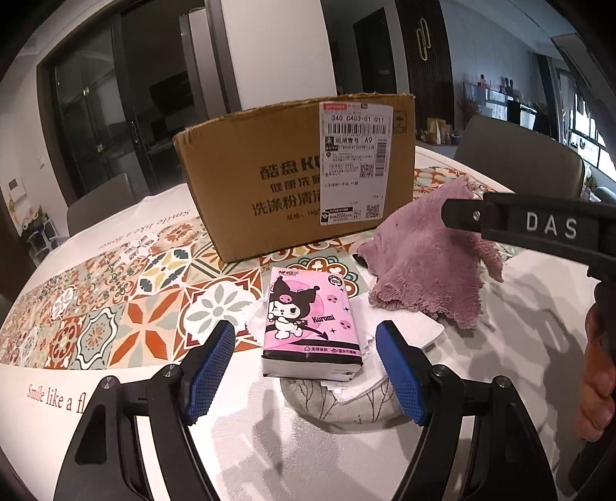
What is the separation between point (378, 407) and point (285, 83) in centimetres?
150.9

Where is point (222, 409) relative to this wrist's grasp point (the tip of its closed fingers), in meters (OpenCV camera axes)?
(-0.056, 0.065, 0.001)

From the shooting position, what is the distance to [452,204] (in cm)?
11.7

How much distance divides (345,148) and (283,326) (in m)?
0.167

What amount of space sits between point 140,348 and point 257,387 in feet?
0.429

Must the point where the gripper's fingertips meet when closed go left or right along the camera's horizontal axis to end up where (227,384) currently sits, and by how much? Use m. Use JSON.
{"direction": "left", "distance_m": 0.056}

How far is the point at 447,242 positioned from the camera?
141 millimetres

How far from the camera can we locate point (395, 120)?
0.187 meters

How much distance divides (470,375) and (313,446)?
11.3 cm

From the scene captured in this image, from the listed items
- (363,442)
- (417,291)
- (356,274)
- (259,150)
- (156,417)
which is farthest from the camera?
(356,274)

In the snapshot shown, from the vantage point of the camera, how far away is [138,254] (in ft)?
1.063

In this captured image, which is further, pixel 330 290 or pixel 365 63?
pixel 365 63

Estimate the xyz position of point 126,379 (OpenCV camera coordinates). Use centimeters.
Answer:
(-16.2, 10.6, 15.0)

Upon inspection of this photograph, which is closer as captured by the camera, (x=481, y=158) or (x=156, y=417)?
(x=156, y=417)

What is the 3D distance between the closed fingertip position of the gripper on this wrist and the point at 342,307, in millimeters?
25

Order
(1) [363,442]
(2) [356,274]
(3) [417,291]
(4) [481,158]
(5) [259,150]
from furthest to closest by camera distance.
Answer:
(4) [481,158] > (2) [356,274] > (5) [259,150] > (3) [417,291] > (1) [363,442]

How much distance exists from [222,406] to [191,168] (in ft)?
0.633

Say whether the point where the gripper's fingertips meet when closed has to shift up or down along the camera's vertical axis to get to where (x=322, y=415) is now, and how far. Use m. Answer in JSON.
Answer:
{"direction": "down", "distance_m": 0.048}

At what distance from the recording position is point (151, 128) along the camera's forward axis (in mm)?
2609

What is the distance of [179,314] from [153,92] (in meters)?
3.854

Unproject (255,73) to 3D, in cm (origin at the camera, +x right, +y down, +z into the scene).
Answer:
(-28.7, -109.2, 102.3)

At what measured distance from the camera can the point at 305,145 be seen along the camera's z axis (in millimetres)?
191

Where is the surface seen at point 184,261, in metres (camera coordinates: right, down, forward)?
(-0.157, -0.002, 0.280)

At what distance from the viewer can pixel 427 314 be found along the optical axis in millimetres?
147

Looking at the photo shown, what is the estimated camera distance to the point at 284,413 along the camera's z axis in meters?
0.127

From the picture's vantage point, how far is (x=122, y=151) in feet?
7.345
